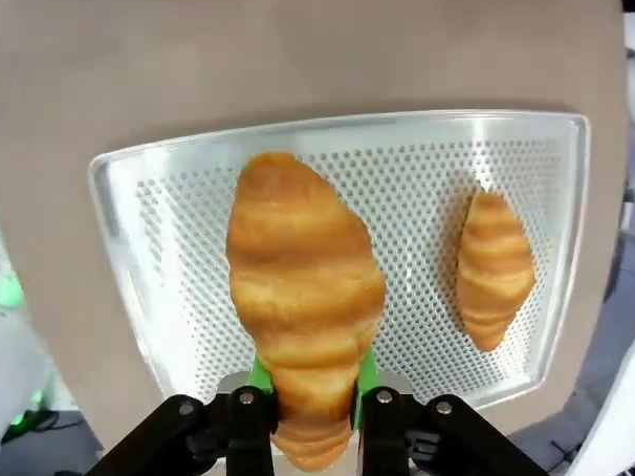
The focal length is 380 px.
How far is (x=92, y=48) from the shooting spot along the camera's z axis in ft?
0.68

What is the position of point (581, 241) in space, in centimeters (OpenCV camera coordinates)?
(27.0, 0.3, 32.4)

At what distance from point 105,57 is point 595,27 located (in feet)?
1.36

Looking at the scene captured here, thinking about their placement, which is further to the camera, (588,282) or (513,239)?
(588,282)

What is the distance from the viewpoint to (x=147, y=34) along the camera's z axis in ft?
0.70

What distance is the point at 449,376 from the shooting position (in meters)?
0.35

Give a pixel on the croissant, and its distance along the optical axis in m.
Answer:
(307, 289), 0.103 m

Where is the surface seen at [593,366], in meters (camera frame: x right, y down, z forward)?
(1.641, 0.751, 1.731)

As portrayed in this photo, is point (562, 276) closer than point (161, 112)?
No

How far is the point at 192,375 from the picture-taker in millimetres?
307

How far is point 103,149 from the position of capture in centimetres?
23.4

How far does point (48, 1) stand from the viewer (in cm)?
18.6

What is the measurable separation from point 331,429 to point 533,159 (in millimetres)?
278

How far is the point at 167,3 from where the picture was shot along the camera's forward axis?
207 millimetres

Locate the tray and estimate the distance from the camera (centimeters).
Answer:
[417, 186], 27.6 centimeters

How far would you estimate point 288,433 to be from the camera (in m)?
0.12

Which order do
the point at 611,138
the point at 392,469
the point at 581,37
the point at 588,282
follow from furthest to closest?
the point at 588,282 → the point at 611,138 → the point at 581,37 → the point at 392,469

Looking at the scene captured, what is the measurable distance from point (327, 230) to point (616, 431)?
0.82m

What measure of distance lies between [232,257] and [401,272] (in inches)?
8.38
